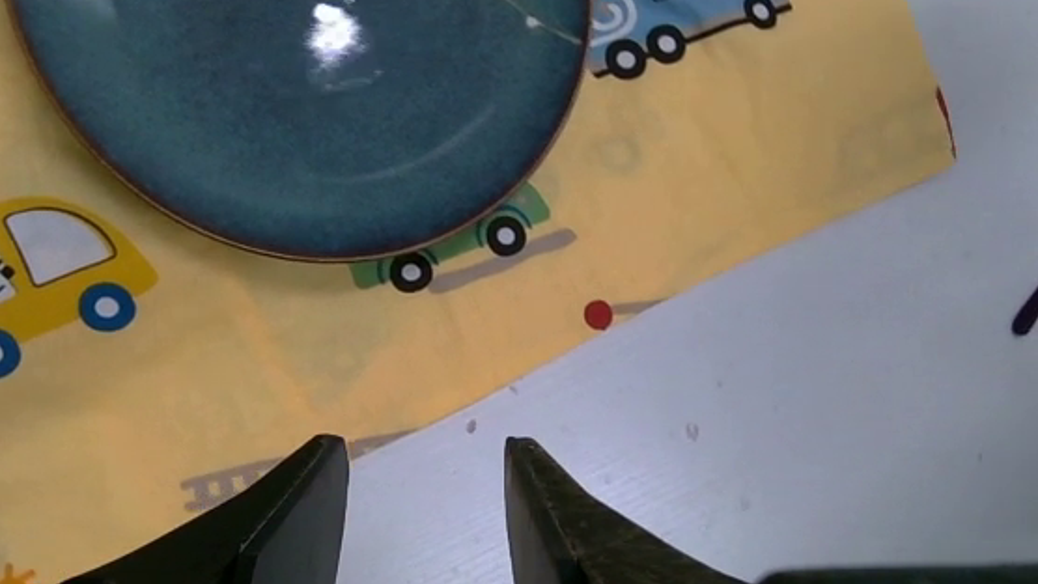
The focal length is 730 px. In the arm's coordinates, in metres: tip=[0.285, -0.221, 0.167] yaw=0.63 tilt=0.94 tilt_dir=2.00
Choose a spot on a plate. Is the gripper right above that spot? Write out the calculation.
Plate: pixel (297, 64)
Where the gripper would land: (340, 419)
Offset right in the image ~ -0.017 m
Offset up in the image ~ 0.139 m
Image right, in the arm's axes = (cos(yaw), sin(yaw)) = (cos(0.63), sin(0.63)) = (0.808, 0.589)
Image up, in the arm's axes = (-sin(yaw), cos(yaw)) = (-0.589, 0.808)
Move = offset right * image right + offset up * image up = -0.017 * (0.808, 0.589) + 0.139 * (-0.589, 0.808) = (-0.096, 0.102) m
New position = tip + move = (0.285, -0.221) + (-0.096, 0.102) = (0.189, -0.119) m
Length of the move = sqrt((-0.096)**2 + 0.102**2) = 0.140 m
Lined up (within 0.02 m)? 0.140 >= 0.02, so no
